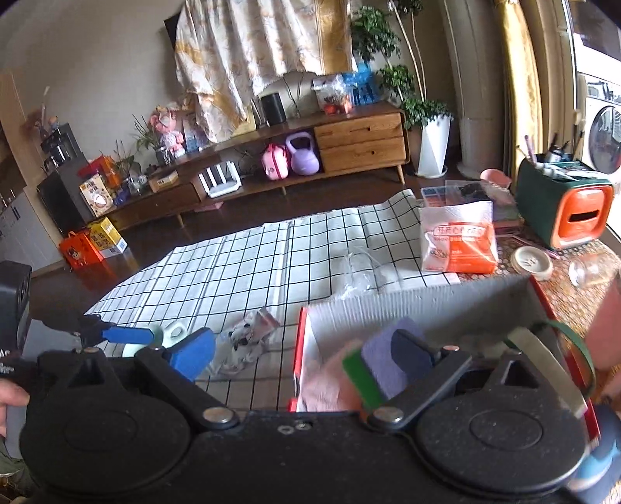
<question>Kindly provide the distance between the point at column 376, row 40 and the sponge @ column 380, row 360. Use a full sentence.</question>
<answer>The distance of the point at column 376, row 40 from the sponge @ column 380, row 360 is about 5.5 feet.</answer>
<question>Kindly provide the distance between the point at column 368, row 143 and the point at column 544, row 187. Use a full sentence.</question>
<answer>The distance of the point at column 368, row 143 from the point at column 544, row 187 is about 4.3 feet.</answer>
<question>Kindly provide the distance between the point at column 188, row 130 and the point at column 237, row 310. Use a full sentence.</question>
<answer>The distance of the point at column 188, row 130 from the point at column 237, row 310 is about 6.0 feet.</answer>
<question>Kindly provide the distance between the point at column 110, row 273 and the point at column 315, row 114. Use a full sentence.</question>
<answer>The distance of the point at column 110, row 273 from the point at column 315, row 114 is about 6.2 feet.</answer>
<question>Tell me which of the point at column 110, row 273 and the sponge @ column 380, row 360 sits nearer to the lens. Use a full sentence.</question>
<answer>Depth-wise, of the point at column 110, row 273 and the sponge @ column 380, row 360, the nearer is the sponge @ column 380, row 360.</answer>
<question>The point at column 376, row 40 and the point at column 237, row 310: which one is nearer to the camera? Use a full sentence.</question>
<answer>Between the point at column 376, row 40 and the point at column 237, row 310, the lens is nearest to the point at column 237, row 310.</answer>
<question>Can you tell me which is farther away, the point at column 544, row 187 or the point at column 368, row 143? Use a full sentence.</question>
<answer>Between the point at column 368, row 143 and the point at column 544, row 187, the one that lies farther from the camera is the point at column 368, row 143.</answer>
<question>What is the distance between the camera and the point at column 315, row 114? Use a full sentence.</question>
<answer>The camera is separated from the point at column 315, row 114 by 5.6 feet.</answer>
